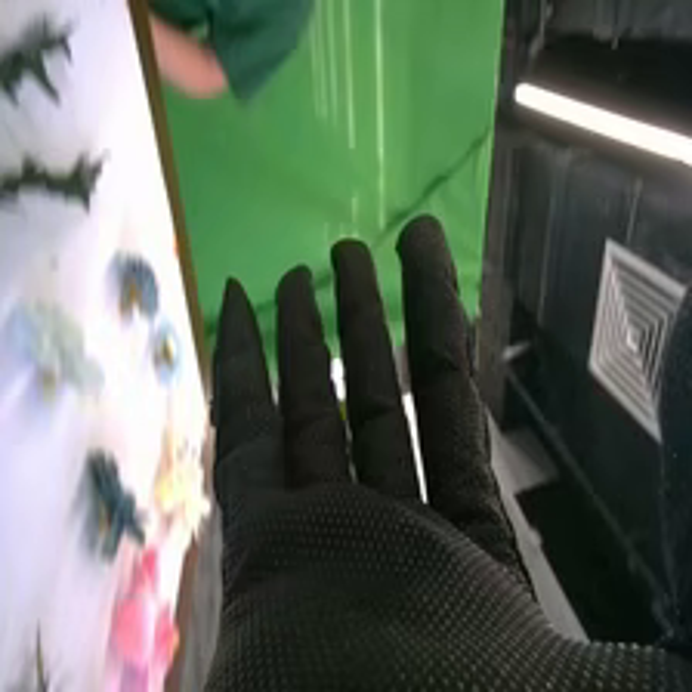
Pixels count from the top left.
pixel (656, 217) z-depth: 5.0 ft
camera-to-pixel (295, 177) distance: 4.1 ft
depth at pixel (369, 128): 4.1 ft
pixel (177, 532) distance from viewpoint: 1.1 ft
